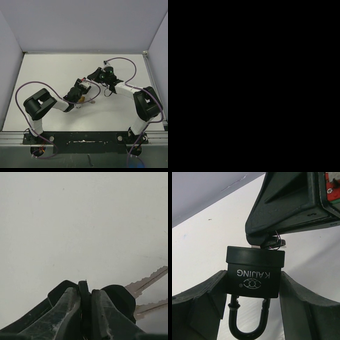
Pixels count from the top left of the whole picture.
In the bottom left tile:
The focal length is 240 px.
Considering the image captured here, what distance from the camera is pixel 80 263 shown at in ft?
1.135

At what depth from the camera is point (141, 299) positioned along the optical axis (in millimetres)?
260

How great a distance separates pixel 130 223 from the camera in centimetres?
28.0

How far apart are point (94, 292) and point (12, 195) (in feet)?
1.543

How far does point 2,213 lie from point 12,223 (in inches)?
2.72

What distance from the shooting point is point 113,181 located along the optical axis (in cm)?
30.7

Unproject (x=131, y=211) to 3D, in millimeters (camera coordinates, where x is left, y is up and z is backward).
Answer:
(-56, 52, -280)

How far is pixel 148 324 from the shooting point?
0.824ft

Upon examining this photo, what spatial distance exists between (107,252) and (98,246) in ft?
0.064

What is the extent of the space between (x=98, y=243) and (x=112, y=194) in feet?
0.216

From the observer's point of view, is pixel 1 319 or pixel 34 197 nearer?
pixel 34 197

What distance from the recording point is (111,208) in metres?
0.305

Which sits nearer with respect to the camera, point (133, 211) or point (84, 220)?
point (133, 211)

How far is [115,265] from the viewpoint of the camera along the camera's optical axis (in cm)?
29.3

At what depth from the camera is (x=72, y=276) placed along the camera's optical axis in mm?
358

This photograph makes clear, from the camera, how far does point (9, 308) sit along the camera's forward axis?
0.523m

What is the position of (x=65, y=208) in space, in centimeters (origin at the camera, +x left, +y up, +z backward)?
(3.0, 7.6, -38.5)

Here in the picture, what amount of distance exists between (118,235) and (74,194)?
0.387 feet

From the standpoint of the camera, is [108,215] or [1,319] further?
[1,319]

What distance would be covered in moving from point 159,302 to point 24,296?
30.2 centimetres

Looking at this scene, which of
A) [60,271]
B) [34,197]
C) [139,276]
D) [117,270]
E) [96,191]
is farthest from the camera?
[34,197]

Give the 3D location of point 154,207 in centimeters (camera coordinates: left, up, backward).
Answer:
(-7.6, 5.2, -25.7)

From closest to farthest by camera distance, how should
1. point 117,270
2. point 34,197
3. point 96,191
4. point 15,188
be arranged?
point 117,270 → point 96,191 → point 34,197 → point 15,188
